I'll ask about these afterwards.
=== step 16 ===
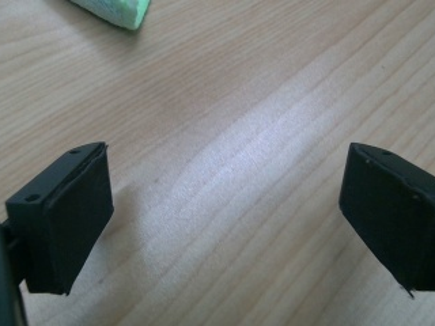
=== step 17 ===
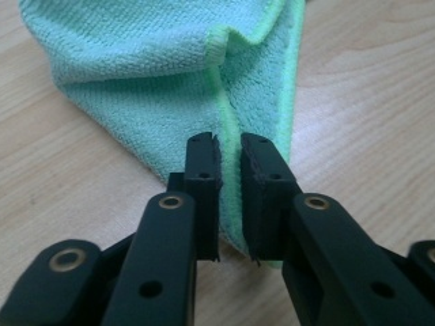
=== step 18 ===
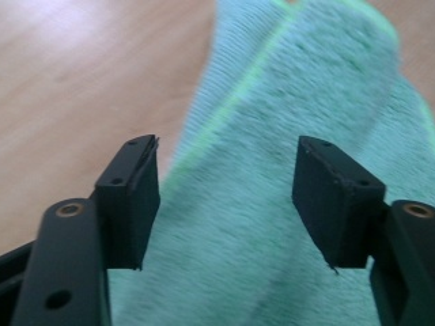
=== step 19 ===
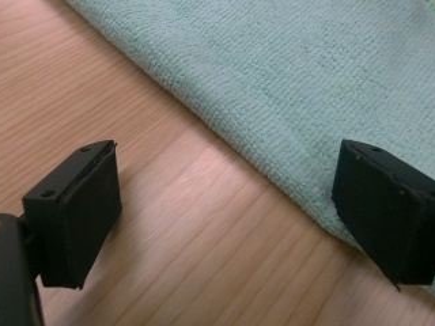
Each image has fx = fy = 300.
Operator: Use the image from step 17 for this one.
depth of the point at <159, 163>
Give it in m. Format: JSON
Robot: {"answer_m": 0.099}
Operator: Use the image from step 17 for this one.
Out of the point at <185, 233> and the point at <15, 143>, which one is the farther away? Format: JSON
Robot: {"answer": "point at <15, 143>"}
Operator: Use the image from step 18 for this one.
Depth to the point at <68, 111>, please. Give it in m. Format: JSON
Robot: {"answer_m": 0.151}
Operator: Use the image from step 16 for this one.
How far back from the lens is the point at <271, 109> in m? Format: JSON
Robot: {"answer_m": 0.131}
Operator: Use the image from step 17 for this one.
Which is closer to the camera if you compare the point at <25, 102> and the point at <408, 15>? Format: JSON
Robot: {"answer": "point at <25, 102>"}
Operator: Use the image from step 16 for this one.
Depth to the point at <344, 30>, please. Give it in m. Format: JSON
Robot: {"answer_m": 0.153}
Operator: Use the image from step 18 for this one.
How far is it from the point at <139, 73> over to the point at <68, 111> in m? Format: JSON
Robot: {"answer_m": 0.042}
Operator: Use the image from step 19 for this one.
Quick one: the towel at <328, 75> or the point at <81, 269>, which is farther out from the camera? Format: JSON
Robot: {"answer": "towel at <328, 75>"}
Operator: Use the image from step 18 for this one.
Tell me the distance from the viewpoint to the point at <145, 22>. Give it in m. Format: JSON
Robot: {"answer_m": 0.175}
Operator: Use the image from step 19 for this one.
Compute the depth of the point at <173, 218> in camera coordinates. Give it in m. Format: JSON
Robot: {"answer_m": 0.101}
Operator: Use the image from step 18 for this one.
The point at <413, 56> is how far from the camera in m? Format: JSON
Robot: {"answer_m": 0.165}
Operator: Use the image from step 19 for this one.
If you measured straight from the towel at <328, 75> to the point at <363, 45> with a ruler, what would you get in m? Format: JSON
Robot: {"answer_m": 0.026}
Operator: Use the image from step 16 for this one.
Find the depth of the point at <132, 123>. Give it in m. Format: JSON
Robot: {"answer_m": 0.124}
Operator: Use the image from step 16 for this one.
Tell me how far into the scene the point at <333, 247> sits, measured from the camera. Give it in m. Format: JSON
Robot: {"answer_m": 0.109}
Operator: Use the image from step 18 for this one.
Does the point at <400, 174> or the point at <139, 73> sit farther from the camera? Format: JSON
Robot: {"answer": "point at <139, 73>"}
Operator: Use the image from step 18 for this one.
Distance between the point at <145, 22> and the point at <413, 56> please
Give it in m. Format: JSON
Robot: {"answer_m": 0.154}
